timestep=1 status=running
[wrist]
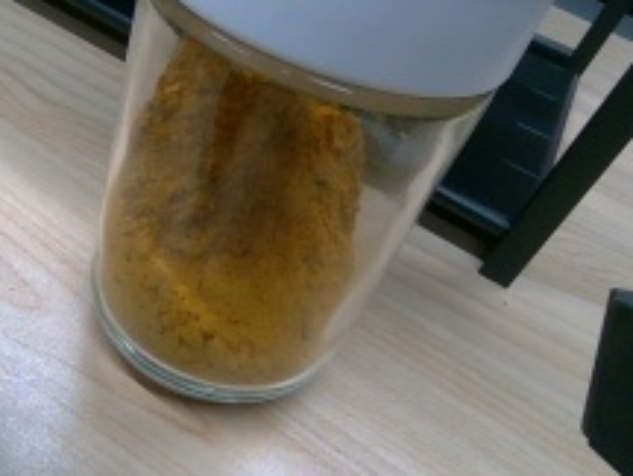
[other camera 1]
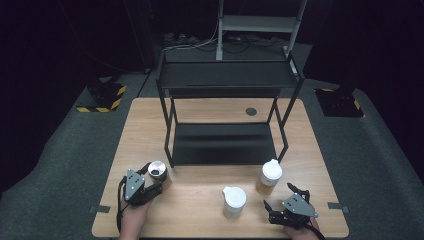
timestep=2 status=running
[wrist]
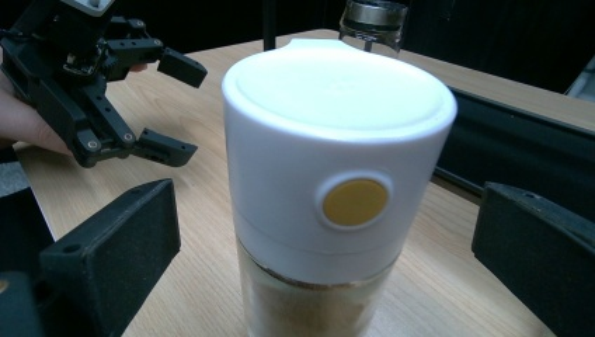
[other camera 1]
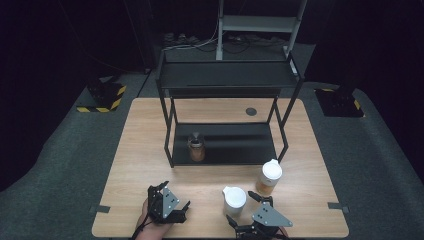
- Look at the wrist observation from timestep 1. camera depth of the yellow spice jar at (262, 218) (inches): 5
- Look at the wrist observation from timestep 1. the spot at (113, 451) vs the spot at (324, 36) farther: spot at (113, 451)
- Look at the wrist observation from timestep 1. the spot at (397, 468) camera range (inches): 6
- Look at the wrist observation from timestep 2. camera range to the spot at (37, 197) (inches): 8
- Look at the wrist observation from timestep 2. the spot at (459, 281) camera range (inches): 7
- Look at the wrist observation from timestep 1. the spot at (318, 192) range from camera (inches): 5
